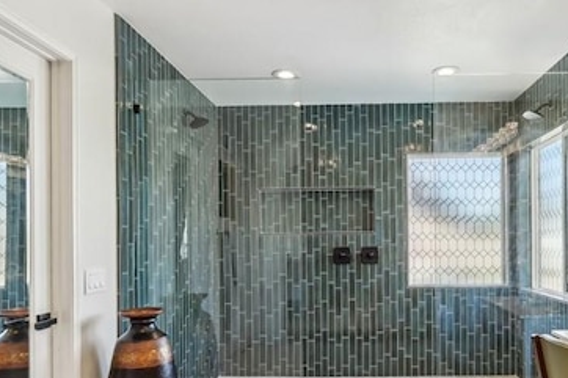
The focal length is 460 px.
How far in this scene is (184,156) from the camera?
3480mm

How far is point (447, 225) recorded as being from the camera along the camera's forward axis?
3.42m

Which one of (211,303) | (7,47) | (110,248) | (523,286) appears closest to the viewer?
(7,47)

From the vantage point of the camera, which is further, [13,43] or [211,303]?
[211,303]

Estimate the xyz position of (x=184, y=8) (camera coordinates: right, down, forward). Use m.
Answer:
(-0.48, -0.90, 2.58)

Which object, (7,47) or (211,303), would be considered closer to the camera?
(7,47)

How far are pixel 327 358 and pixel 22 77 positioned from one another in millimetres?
2941

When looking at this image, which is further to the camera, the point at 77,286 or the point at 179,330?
the point at 179,330

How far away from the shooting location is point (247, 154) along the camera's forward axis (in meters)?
3.87

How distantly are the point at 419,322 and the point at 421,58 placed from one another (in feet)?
7.14

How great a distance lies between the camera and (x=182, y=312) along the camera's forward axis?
3302 millimetres

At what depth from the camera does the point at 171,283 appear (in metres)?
3.19

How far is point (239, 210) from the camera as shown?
3831 millimetres

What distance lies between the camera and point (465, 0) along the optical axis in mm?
2279

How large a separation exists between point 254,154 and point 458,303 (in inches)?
79.7

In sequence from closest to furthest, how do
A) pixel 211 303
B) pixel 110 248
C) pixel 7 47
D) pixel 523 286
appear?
pixel 7 47 → pixel 110 248 → pixel 523 286 → pixel 211 303

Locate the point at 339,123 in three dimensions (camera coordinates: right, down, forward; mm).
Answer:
(509, -558, 4089)

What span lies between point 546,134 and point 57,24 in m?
2.90

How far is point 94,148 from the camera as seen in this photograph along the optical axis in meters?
2.40

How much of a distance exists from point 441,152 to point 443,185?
254mm

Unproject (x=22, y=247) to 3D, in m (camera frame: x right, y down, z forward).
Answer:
(-1.04, 0.25, 2.03)

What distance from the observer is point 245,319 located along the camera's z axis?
3758mm

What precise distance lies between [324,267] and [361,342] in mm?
744
